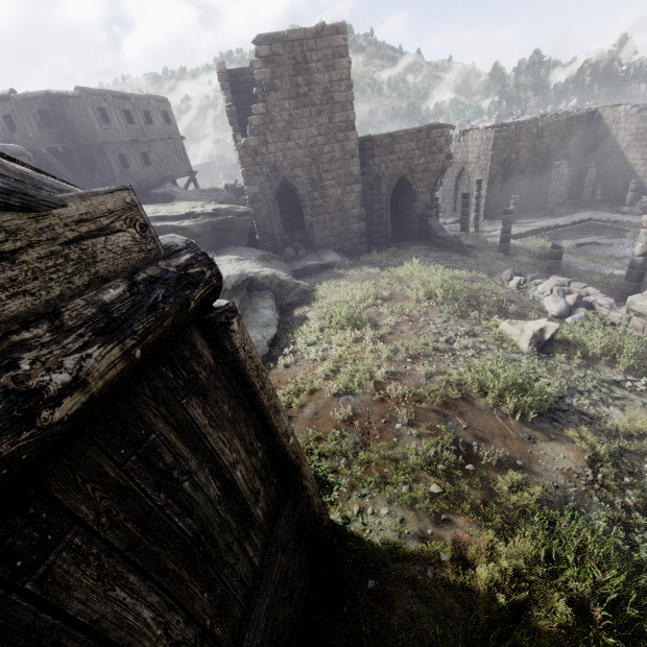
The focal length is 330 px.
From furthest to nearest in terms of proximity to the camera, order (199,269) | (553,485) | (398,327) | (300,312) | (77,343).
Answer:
(300,312) > (398,327) > (553,485) > (199,269) > (77,343)

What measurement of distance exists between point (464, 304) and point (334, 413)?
6.77 meters

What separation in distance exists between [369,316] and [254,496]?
28.0 ft

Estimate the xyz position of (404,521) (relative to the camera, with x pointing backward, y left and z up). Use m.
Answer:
(-4.32, -1.04, -2.55)

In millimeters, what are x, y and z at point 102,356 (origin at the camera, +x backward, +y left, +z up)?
(-1386, 924, -138)

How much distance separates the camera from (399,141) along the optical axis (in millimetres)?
18434

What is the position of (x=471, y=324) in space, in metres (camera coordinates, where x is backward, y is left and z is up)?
(-9.98, -4.38, -0.02)

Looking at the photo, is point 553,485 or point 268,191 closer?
point 553,485

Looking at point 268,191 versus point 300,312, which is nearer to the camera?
point 300,312

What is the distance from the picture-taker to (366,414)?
20.8 feet

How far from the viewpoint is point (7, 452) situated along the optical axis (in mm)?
1029

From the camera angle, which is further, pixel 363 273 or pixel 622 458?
pixel 363 273

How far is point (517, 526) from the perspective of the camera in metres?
4.26

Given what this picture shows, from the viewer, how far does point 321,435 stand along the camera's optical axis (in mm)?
5892

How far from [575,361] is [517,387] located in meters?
3.29

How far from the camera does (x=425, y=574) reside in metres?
3.75

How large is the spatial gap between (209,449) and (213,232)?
605 inches

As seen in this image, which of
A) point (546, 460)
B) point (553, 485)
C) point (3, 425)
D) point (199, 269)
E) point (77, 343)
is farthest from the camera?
point (546, 460)

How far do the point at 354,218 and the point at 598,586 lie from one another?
1733 centimetres

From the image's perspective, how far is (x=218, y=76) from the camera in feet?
58.0

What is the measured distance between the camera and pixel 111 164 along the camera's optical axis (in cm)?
2178

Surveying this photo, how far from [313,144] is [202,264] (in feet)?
54.8

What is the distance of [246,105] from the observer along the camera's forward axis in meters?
19.8
